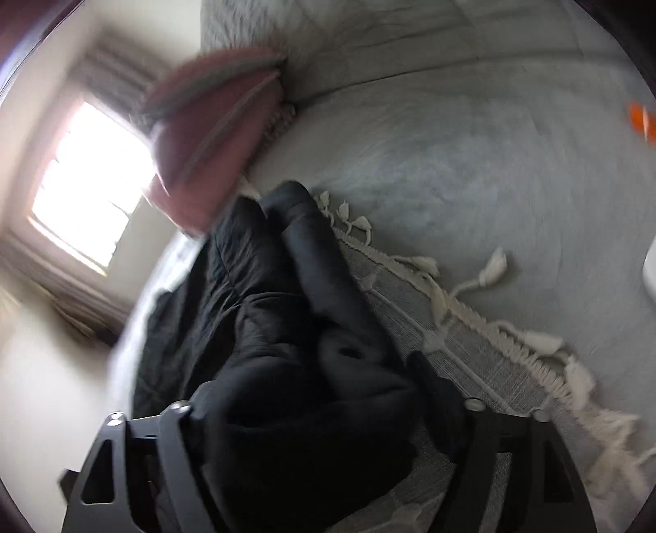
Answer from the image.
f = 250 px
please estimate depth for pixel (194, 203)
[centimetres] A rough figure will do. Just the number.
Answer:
60
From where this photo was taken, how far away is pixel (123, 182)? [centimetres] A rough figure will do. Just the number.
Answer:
172
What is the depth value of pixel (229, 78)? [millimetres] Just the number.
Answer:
416
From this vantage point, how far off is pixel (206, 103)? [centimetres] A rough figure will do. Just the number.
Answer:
43
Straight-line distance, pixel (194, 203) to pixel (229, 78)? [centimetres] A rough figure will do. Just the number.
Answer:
35
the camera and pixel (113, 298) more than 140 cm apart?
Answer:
yes
